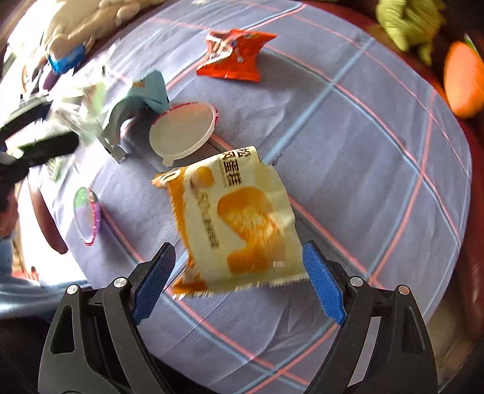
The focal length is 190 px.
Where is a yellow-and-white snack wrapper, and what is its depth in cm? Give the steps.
Position in the image: (242, 218)
Edges: (215, 154), (241, 290)
Apparent span = sqrt((241 - 215)^2 + (290 - 154)^2) = 138 px
Real span: about 10.1 cm
Distance = focal length * real span / apparent span = 190 * 10.1 / 138 = 13.9 cm
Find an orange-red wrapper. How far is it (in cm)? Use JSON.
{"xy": [235, 58], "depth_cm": 16.8}
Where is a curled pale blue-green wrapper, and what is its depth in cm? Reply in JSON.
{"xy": [136, 106], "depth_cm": 16.7}
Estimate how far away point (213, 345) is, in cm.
15.1
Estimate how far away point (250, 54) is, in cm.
18.5
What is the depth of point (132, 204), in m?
0.181
